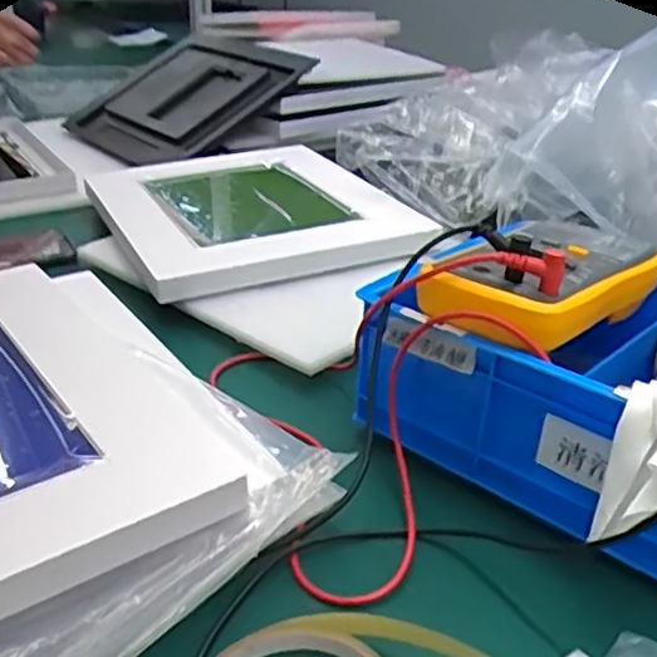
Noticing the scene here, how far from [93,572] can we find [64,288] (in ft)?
1.000

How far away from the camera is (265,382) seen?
1.699 ft

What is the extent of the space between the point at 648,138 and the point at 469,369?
0.279 metres

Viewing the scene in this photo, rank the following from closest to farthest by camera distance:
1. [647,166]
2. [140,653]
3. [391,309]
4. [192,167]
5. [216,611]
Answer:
1. [140,653]
2. [216,611]
3. [391,309]
4. [647,166]
5. [192,167]

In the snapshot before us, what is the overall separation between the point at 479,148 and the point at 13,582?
535mm

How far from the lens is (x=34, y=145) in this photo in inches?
39.51

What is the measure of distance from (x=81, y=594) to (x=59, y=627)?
15 mm

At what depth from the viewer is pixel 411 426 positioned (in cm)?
42.3

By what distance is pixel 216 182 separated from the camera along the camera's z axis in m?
0.786

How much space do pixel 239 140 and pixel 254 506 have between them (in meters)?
0.655

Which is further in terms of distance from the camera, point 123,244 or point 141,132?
point 141,132

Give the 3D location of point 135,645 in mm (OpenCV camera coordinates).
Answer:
(-76, 125, 299)

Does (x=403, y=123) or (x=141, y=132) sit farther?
(x=141, y=132)

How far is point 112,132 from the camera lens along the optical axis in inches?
41.01

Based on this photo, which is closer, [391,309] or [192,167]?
[391,309]

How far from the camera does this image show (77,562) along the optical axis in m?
0.307

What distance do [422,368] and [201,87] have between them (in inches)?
27.94

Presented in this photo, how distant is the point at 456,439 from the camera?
1.346 feet

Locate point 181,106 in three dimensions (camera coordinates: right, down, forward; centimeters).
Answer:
(-19.1, -28.8, 99.3)

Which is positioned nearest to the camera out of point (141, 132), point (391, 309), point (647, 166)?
point (391, 309)

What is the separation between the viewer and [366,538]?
15.40 inches

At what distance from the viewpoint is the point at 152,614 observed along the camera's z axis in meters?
0.308

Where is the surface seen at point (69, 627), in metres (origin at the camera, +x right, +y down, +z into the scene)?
(-0.102, 0.118, 0.299)
